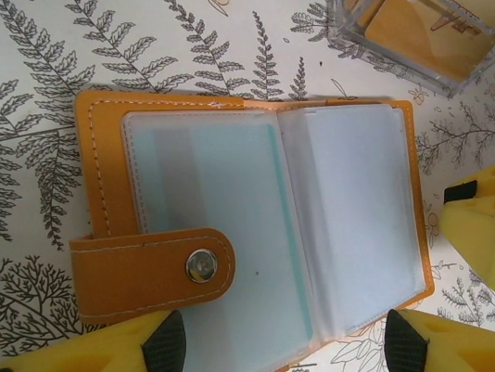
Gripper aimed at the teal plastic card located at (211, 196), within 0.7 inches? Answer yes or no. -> No.
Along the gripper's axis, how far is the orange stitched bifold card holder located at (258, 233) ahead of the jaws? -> 1.7 inches.
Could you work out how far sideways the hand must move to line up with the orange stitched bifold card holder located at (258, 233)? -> Left 0.4 inches.
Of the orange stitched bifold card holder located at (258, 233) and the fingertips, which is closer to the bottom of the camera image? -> The fingertips.
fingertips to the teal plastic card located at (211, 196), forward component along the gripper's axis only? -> 1.6 inches.
